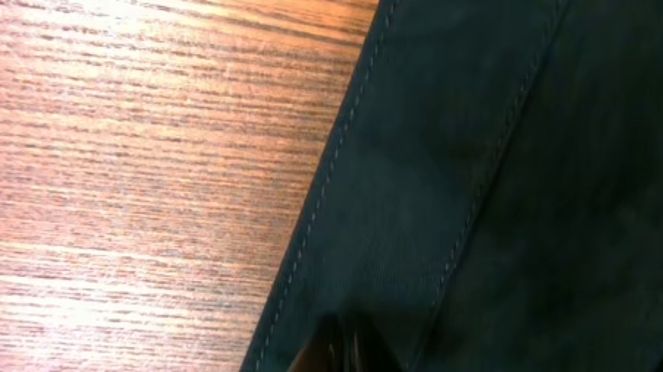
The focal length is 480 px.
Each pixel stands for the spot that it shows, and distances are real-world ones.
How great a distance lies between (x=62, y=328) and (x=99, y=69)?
6.5 cm

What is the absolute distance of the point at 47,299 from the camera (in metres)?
0.119

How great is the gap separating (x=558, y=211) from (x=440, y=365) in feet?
0.158

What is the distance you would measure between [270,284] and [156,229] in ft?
0.099

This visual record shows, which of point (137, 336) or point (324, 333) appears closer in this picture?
point (324, 333)

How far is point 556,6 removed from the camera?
0.323 ft

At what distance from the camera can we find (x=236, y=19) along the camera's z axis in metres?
0.103

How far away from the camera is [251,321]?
12.1cm

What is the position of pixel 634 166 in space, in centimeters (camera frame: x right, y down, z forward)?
(7.2, -0.5, 10.9)

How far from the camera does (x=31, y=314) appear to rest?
12.0 cm

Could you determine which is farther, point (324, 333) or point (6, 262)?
point (6, 262)

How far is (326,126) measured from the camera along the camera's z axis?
109mm

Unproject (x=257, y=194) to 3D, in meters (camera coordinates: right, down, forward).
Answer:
(-0.017, 0.002, 0.113)

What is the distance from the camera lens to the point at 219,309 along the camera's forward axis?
120 millimetres

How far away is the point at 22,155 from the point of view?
4.34 inches

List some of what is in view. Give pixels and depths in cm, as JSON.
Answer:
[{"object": "shorts", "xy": [585, 167], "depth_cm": 10.8}]
